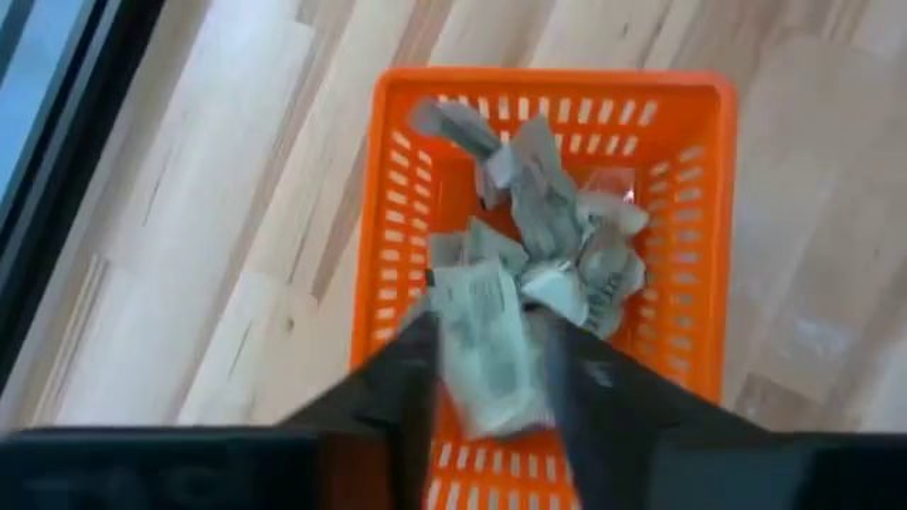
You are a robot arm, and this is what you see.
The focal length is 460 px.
- forward fingertip travel left to the crumpled scrap near (x=483, y=347) (centimetres): 5
- claw alignment to the crumpled scrap near (x=483, y=347) (centimetres; use signs: + is right and up): [0, -3]
